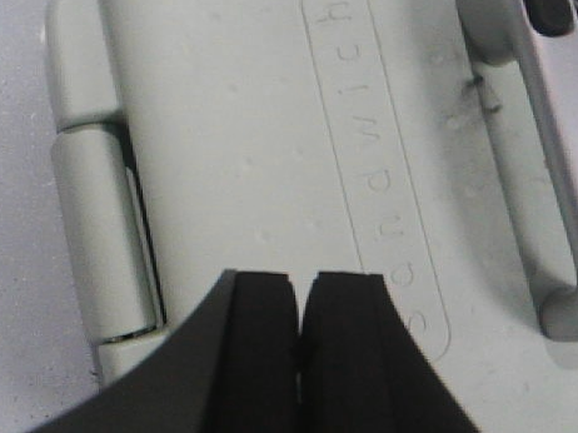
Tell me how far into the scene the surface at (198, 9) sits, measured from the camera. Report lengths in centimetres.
21.8 centimetres
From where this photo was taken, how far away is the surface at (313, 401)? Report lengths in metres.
0.083 metres
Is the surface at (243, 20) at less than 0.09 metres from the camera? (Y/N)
N
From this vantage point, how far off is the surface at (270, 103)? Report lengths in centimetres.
22.0 centimetres
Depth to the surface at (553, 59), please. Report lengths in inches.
8.0 inches
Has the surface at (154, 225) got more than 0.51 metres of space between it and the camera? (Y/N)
N
